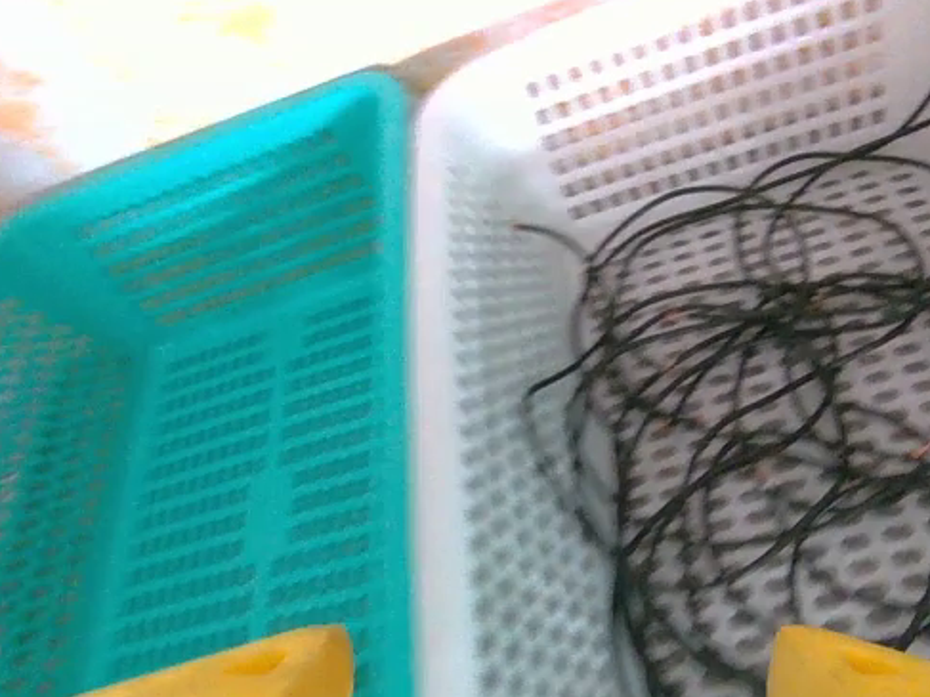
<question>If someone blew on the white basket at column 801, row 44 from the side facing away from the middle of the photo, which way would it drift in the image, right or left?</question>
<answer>left</answer>
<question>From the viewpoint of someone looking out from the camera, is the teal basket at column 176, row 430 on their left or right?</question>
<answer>left</answer>
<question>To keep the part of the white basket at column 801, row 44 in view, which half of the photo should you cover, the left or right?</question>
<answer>left</answer>
